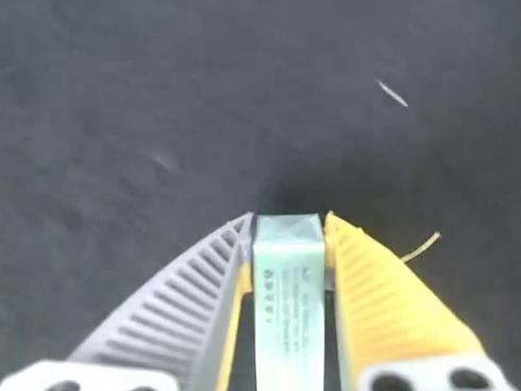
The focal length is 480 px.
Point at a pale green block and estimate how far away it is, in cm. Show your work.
Location: (287, 311)
Opposite edges: (254, 306), (324, 304)
Span in the image = √((324 − 254)² + (306 − 304)²) = 70 px
True span ≈ 1.8 cm
Depth = focal length × true span ÷ span in the image = 480 × 1.8 ÷ 70 = 12.3 cm
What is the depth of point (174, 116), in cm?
15.3
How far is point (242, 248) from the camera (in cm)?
12.1
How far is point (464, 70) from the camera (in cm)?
16.0
